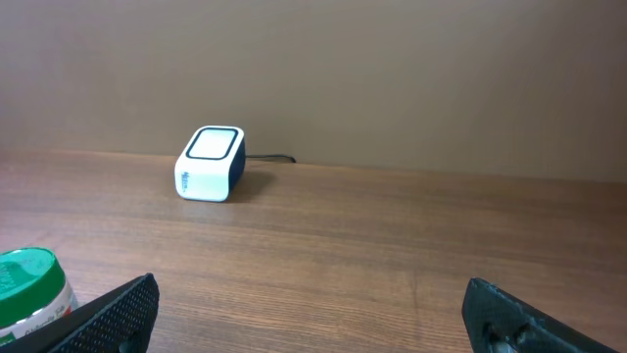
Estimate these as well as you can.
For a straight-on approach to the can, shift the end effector 206 millimeters to the left and 113 millimeters down.
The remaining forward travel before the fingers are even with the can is 104 millimeters.
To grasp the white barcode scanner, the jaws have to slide left.
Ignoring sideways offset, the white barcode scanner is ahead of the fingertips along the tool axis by 384 millimeters.
